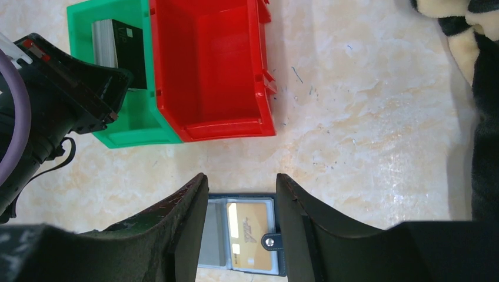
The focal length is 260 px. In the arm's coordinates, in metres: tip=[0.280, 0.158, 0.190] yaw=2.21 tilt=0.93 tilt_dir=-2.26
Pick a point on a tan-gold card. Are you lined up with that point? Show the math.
Tan-gold card: at (246, 214)
Spot straight below the gripper: (289, 162)
Error right in the picture ≈ -0.053 m
Error up in the picture ≈ -0.066 m
Picture right, in the arm's axes = (cos(yaw), sin(yaw)) = (cos(2.21), sin(2.21)) = (-0.597, 0.803)
Picture up, in the arm's axes = (-sin(yaw), cos(yaw)) = (-0.803, -0.597)
Move = error right × picture right + error up × picture up = -0.053 × (-0.597, 0.803) + (-0.066) × (-0.803, -0.597) = (0.085, -0.003) m
New position = tip + move = (0.280, 0.158) + (0.085, -0.003) = (0.365, 0.155) m
Length of the move = √(0.085² + (-0.003)²) = 0.085 m
Lined up (within 0.02 m)? 0.085 ≥ 0.02, so no
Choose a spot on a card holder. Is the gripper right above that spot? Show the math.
Card holder: at (241, 241)
Spot straight below the gripper: (289, 162)
Error right in the picture ≈ -0.060 m
Error up in the picture ≈ -0.102 m
Picture right, in the arm's axes = (cos(yaw), sin(yaw)) = (cos(2.21), sin(2.21)) = (-0.597, 0.803)
Picture up, in the arm's axes = (-sin(yaw), cos(yaw)) = (-0.803, -0.597)
Move = error right × picture right + error up × picture up = -0.060 × (-0.597, 0.803) + (-0.102) × (-0.803, -0.597) = (0.118, 0.013) m
New position = tip + move = (0.280, 0.158) + (0.118, 0.013) = (0.398, 0.171) m
Length of the move = √(0.118² + 0.013²) = 0.119 m
Lined up (within 0.02 m)? 0.119 ≥ 0.02, so no
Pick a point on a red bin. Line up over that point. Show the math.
Red bin: at (215, 82)
Spot straight below the gripper: (289, 162)
Error right in the picture ≈ -0.097 m
Error up in the picture ≈ 0.104 m
Picture right, in the arm's axes = (cos(yaw), sin(yaw)) = (cos(2.21), sin(2.21)) = (-0.597, 0.803)
Picture up, in the arm's axes = (-sin(yaw), cos(yaw)) = (-0.803, -0.597)
Move = error right × picture right + error up × picture up = -0.097 × (-0.597, 0.803) + 0.104 × (-0.803, -0.597) = (-0.026, -0.140) m
New position = tip + move = (0.280, 0.158) + (-0.026, -0.140) = (0.254, 0.018) m
Length of the move = √((-0.026)² + (-0.140)²) = 0.142 m
Lined up before the move (within 0.02 m)? 0.142 ≥ 0.02, so no
